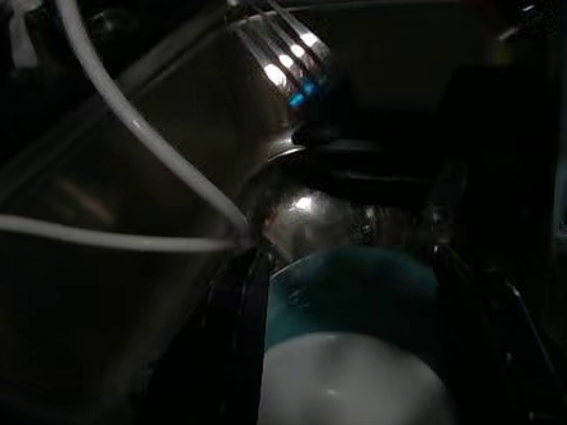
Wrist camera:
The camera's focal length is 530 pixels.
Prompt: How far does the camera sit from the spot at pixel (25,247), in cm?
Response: Approximately 37.4cm.

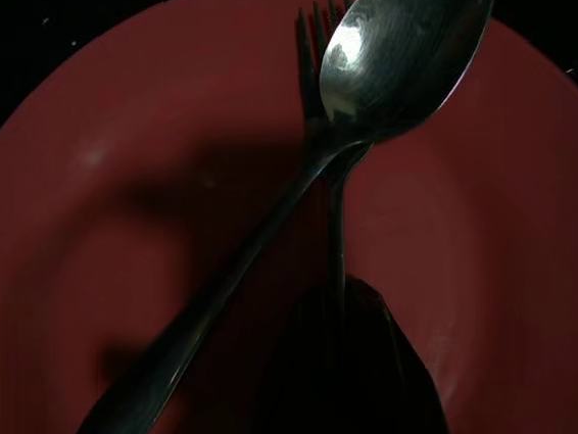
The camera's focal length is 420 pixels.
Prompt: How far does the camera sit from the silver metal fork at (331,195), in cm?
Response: Approximately 10.6cm.

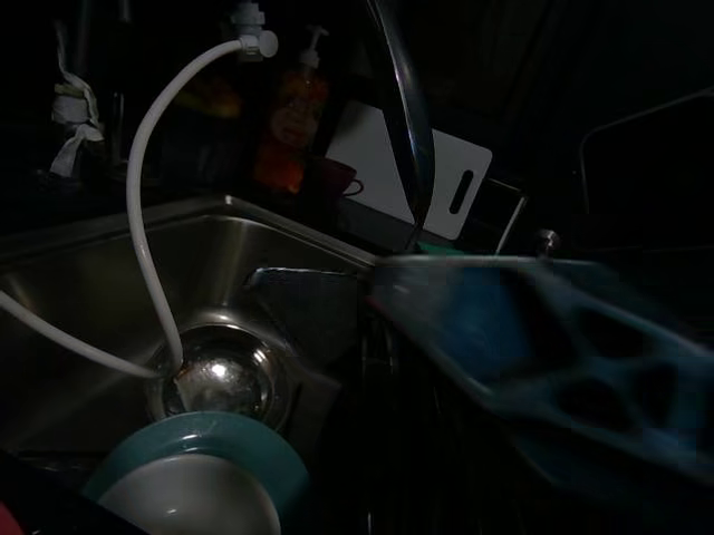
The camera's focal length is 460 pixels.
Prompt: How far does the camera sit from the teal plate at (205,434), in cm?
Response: Approximately 40.9cm.

